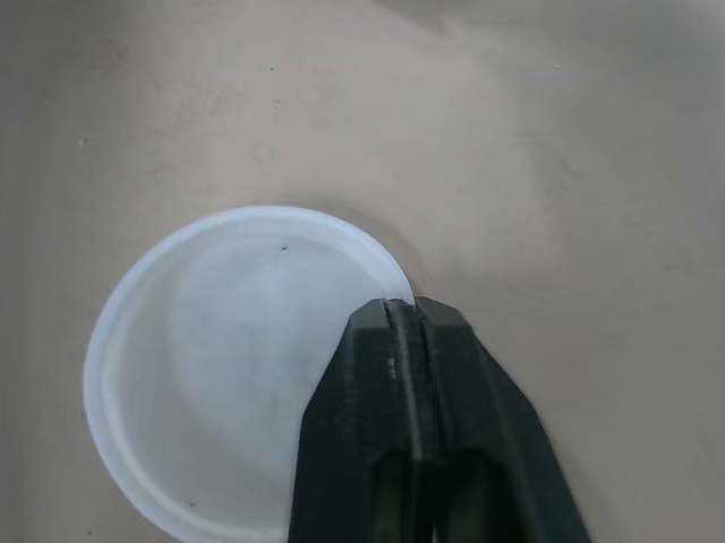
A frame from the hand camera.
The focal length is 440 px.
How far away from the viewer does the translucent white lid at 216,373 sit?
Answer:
About 3.8 inches
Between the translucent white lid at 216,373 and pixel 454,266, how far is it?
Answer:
About 2.3 inches
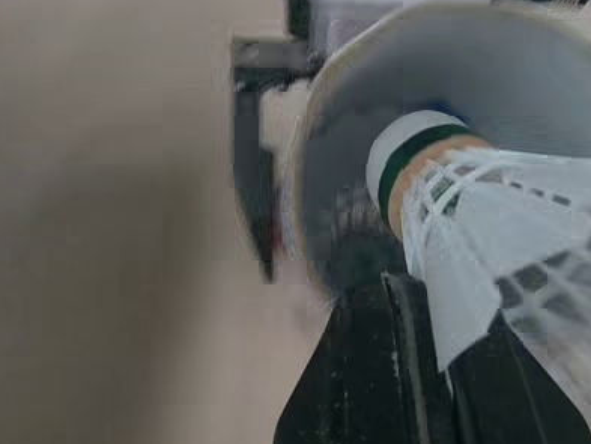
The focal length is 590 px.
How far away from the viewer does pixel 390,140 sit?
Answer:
About 4.6 inches
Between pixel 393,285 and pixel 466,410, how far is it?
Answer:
About 0.9 inches
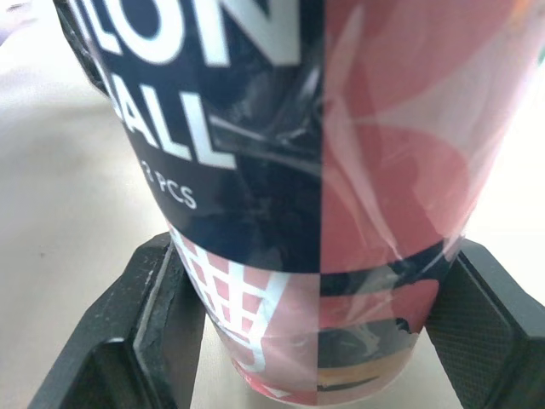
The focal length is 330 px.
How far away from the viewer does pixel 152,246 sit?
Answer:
About 2.8 inches
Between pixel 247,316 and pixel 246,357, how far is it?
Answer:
About 0.6 inches
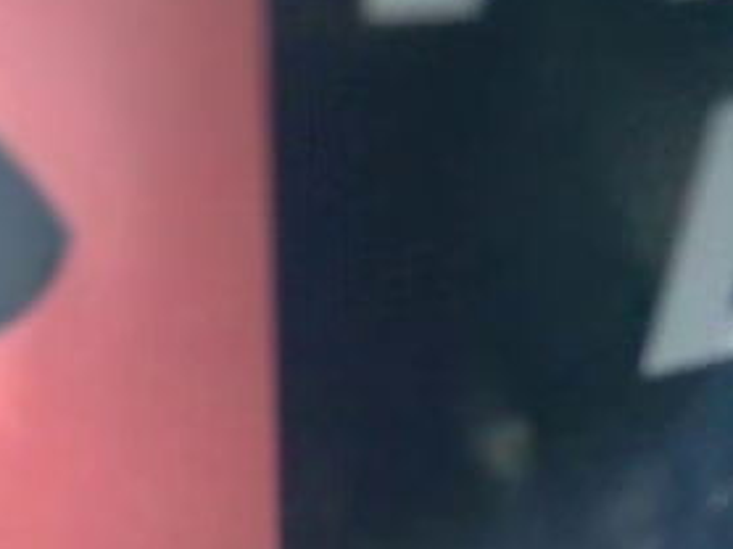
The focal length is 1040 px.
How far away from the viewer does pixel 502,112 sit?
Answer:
About 1.5 inches
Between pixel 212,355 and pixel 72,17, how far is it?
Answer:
About 0.6 inches
